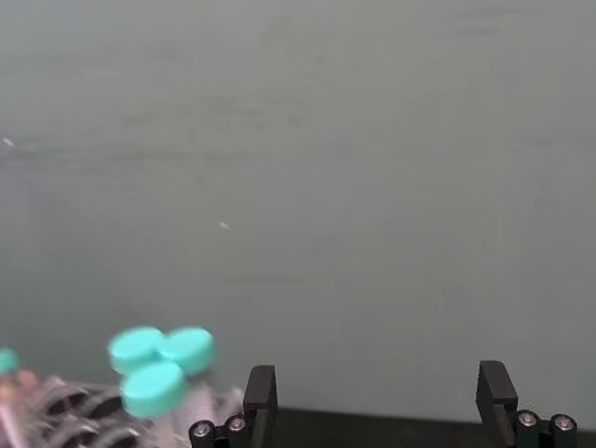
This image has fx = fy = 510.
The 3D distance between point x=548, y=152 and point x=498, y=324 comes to 24.4 cm.
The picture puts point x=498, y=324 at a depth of 66.9 cm.
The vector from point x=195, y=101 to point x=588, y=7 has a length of 48.1 cm.
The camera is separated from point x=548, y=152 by 56.6 cm.
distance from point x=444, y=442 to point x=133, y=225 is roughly 56.0 cm
